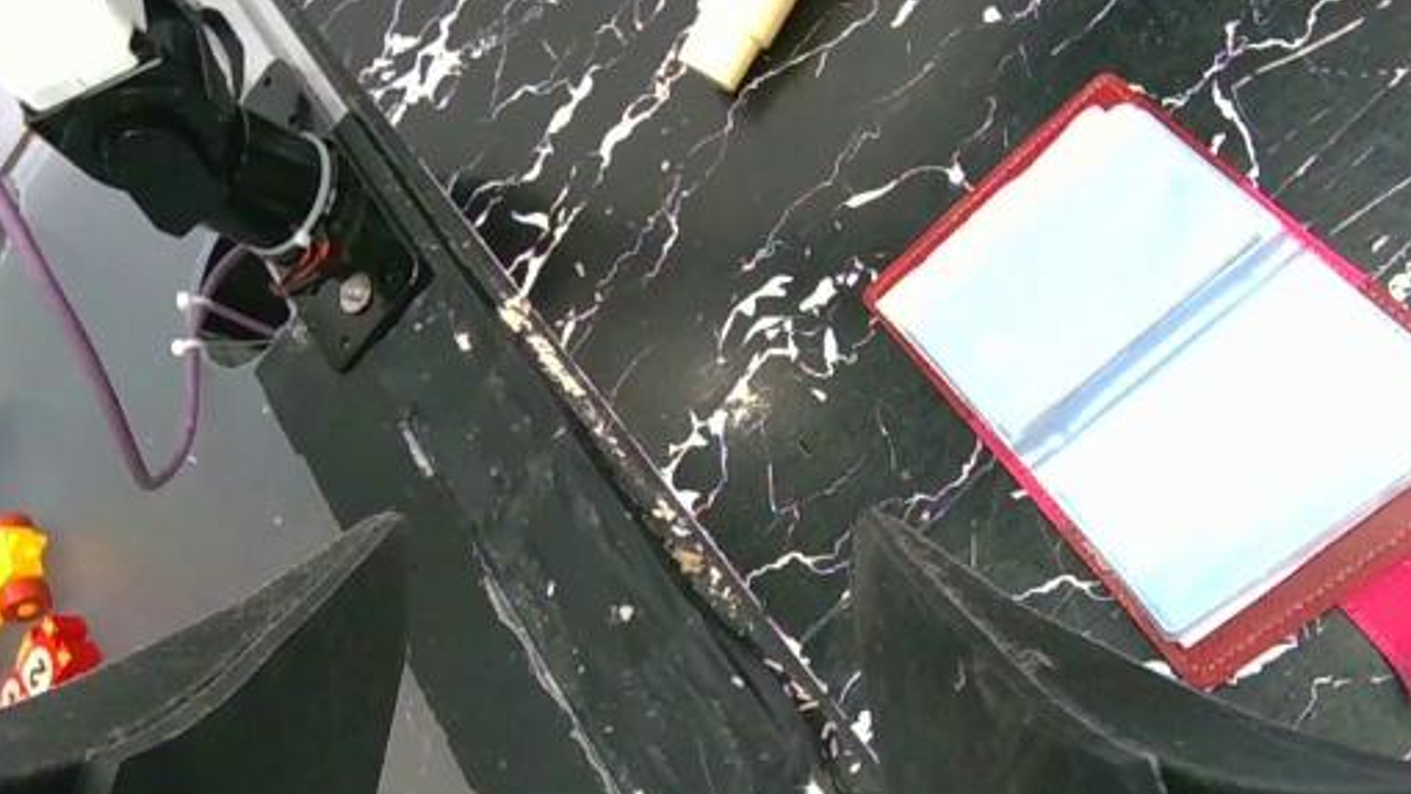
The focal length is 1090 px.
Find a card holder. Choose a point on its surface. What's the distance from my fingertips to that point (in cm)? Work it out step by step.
Where the fingertips would meet: pixel (629, 543), depth: about 14.9 cm
Card holder: pixel (1238, 427), depth: about 28.9 cm
Forward = object depth - fingertip depth = 28.9 - 14.9 = 14.0 cm
Right of the fingertips: about 16.2 cm
Down from the fingertips: about -1.2 cm
Total distance = sqrt(forward^2 + right^2 + down^2) = sqrt(14.0^2 + 16.2^2 + (-1.2)^2) = 21.4 cm
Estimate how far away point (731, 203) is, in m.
0.411
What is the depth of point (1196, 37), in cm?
32.8
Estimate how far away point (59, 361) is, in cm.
67.4
